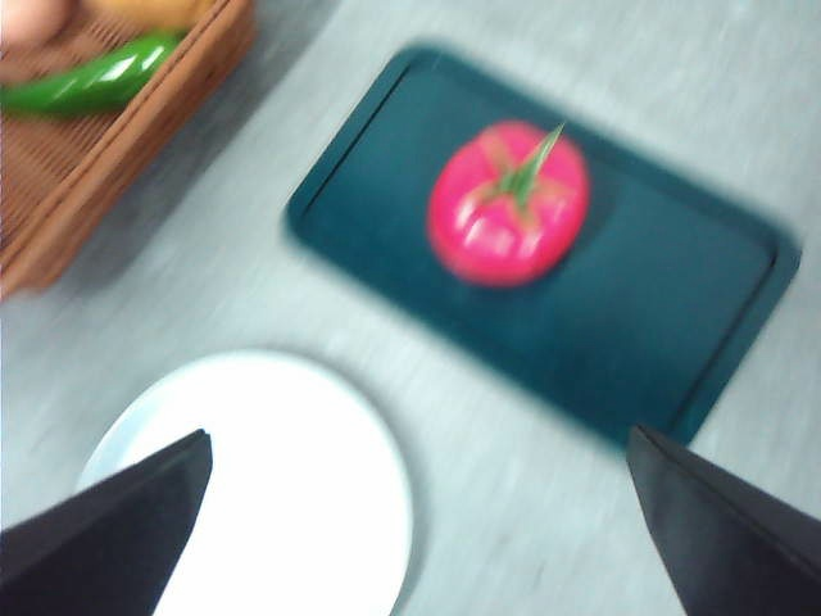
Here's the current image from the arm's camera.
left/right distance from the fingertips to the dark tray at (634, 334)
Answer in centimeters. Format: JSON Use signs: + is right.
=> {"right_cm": 11.7}
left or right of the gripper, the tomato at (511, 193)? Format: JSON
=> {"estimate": "right"}
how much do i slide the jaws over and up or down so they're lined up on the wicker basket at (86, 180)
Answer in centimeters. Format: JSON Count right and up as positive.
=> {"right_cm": -17.7, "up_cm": 2.3}
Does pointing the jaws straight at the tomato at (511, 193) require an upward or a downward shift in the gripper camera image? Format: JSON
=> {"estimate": "up"}
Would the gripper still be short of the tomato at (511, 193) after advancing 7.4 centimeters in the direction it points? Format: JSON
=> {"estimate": true}
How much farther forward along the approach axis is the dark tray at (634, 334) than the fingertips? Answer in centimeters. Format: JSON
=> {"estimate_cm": 18.9}
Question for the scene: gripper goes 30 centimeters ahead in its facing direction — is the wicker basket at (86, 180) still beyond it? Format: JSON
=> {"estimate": false}
